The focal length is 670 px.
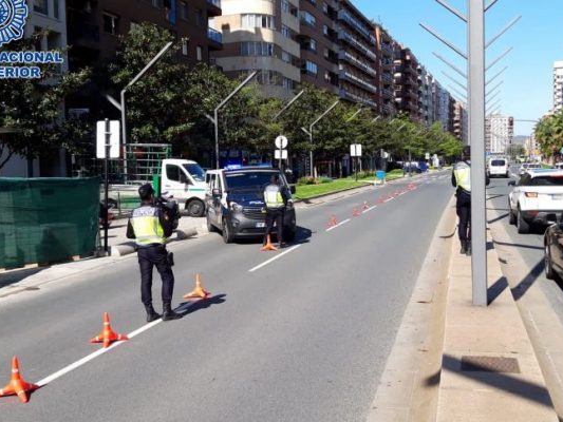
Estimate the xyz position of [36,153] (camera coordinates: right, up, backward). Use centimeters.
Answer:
(-965, 227, -2607)

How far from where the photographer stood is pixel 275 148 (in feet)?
163

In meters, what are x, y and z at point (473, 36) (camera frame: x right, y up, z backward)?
(2.28, 2.08, -8.01)

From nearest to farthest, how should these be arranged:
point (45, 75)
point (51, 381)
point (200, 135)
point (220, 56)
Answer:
point (51, 381)
point (45, 75)
point (200, 135)
point (220, 56)

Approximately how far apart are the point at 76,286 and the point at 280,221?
5.56m

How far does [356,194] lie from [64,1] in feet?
66.7

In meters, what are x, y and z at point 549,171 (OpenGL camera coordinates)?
(7.00, 1.03, -17.67)

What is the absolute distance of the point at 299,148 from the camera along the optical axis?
5256 centimetres

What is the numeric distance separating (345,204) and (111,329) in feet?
83.0

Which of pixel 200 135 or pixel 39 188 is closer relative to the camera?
pixel 39 188

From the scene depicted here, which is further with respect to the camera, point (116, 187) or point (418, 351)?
point (116, 187)

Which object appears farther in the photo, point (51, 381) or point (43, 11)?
point (43, 11)

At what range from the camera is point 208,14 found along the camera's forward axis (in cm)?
5669

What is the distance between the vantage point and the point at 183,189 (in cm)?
2651

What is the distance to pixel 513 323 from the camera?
7339 mm

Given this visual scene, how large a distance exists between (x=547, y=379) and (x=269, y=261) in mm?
8382

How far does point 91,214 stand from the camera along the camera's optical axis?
15401 mm

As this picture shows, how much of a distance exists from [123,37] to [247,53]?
108ft

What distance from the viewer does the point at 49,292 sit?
11.2m

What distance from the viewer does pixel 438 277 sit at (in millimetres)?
11348

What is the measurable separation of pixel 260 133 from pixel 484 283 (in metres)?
40.6

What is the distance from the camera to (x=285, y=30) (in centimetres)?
7623

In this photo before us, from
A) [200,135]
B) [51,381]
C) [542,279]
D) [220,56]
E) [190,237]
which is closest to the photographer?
[51,381]
